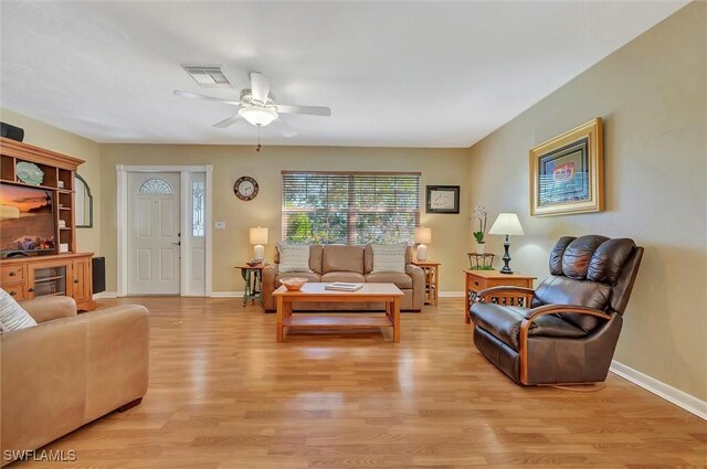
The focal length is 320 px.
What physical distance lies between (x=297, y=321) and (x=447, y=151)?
12.2 feet

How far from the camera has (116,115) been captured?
3779 mm

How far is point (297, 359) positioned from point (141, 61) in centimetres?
276

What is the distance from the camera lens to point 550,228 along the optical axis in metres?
3.28

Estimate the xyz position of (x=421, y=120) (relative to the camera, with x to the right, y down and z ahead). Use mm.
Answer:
(845, -1416, 3988)

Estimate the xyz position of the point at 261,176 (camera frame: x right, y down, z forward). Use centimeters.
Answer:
(-149, -95, 518)

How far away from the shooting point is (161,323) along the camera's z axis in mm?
3707

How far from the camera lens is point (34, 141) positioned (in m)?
3.94

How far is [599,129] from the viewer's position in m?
2.62

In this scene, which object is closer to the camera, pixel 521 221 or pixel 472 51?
pixel 472 51

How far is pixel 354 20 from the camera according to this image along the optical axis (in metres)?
2.09

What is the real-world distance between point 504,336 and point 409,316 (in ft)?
6.11

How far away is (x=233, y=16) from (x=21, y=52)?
5.96ft

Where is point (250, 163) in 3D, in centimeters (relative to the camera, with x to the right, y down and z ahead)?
(-167, -114, 518)

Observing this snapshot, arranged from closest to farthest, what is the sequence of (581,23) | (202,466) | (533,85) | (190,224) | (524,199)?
1. (202,466)
2. (581,23)
3. (533,85)
4. (524,199)
5. (190,224)

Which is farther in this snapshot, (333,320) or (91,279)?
(91,279)

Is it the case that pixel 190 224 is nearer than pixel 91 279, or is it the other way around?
pixel 91 279

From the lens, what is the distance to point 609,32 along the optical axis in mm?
2232

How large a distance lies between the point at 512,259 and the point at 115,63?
4.55m

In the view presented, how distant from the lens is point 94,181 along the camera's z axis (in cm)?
493

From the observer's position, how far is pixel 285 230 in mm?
5227

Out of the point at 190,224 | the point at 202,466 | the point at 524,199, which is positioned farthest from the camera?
the point at 190,224

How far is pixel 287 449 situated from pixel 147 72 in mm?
3098
